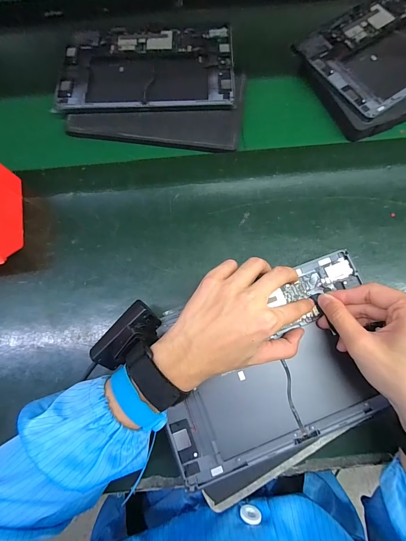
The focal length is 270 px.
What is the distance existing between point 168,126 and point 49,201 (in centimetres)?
19.1

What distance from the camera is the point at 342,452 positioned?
0.296 metres

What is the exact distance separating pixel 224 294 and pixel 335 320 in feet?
0.386

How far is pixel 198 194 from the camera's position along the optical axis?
14.35 inches

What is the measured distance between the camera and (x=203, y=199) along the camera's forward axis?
1.190 feet

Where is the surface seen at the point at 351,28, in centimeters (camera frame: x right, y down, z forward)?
(22.1, -36.0, 40.7)

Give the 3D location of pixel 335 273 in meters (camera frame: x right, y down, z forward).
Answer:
(0.153, 0.004, 0.315)

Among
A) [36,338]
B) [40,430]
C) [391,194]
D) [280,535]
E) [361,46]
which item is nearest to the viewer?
[40,430]

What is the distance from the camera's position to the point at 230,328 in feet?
0.786

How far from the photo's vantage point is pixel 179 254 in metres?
0.350

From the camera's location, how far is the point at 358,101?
14.60 inches

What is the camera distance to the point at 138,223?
35.9 cm

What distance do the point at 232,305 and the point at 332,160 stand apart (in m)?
0.268

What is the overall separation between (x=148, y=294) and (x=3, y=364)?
0.184 meters

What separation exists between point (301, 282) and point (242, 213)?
0.118 metres

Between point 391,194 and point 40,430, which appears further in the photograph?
point 391,194

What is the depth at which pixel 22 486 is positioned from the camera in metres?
0.212

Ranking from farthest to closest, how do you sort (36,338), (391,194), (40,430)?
(391,194) → (36,338) → (40,430)

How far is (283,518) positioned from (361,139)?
460 millimetres

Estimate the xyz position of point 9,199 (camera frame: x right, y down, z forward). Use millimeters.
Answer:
(-231, -85, 326)

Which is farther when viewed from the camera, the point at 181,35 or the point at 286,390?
the point at 181,35

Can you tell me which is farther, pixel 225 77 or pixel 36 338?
pixel 225 77

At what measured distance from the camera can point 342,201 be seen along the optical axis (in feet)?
1.194
